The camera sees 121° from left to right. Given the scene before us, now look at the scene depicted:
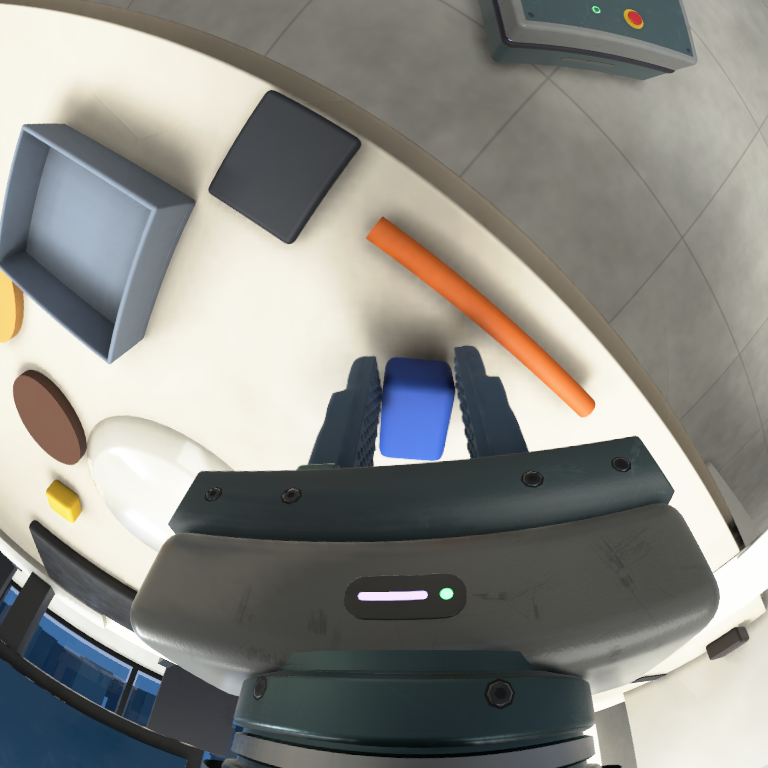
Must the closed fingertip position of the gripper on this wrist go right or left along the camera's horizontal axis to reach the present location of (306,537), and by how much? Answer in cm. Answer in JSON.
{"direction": "left", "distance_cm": 3.0}

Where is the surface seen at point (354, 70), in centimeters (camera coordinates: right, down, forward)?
(-7.0, -74.9, 63.6)

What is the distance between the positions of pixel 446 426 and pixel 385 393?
0.106 feet

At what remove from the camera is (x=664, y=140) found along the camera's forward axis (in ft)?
2.05

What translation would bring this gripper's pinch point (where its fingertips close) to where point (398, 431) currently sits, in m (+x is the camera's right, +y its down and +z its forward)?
(-0.008, 0.028, 0.001)

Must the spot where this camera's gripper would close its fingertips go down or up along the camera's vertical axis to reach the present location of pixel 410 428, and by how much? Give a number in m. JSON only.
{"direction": "down", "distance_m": 0.026}

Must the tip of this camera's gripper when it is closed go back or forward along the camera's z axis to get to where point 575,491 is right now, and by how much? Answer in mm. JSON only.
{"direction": "back", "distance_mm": 102}

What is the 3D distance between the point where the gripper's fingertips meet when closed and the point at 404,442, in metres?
0.03

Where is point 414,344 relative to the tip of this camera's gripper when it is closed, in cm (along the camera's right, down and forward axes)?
(0.0, -1.3, 1.2)

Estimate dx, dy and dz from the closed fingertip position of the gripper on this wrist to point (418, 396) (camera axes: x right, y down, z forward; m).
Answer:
(0.000, 0.011, -0.010)

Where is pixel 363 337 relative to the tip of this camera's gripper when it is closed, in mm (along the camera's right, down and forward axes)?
(-25, -16, 12)

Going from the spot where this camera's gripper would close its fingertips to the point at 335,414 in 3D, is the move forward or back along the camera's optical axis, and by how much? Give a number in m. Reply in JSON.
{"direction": "back", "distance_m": 0.040}

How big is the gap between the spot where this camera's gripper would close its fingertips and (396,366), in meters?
0.009

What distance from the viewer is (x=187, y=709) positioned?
3.800 feet

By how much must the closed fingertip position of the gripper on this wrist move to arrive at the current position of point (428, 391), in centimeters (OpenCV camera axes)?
(0.4, 0.9, -1.1)

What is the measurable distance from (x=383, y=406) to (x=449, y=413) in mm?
30

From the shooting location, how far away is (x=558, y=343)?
170 millimetres

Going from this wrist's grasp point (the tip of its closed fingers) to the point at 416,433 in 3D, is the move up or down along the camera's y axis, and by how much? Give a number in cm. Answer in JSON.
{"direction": "down", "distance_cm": 2.9}

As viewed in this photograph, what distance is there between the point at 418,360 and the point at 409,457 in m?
0.05

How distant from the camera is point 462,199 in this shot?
7.51 inches
